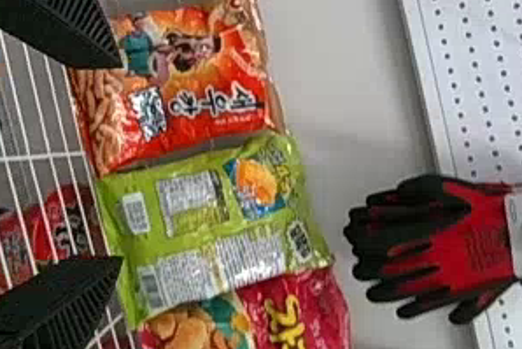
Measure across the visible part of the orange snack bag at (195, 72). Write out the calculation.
Real size ≈ 19.7 cm
Edges: (78, 103), (266, 55)
Size in pixels = sqrt((266 - 78)^2 + (103 - 55)^2) = 194 px
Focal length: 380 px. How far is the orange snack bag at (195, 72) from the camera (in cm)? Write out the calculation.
Depth = focal length * real size / size in pixels = 380 * 19.7 / 194 = 38.6 cm
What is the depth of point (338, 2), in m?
0.436
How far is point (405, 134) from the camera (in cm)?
43.5
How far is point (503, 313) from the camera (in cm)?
41.0
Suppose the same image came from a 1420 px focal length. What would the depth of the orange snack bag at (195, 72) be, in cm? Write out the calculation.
Depth = focal length * real size / size in pixels = 1420 * 19.7 / 194 = 144.2 cm
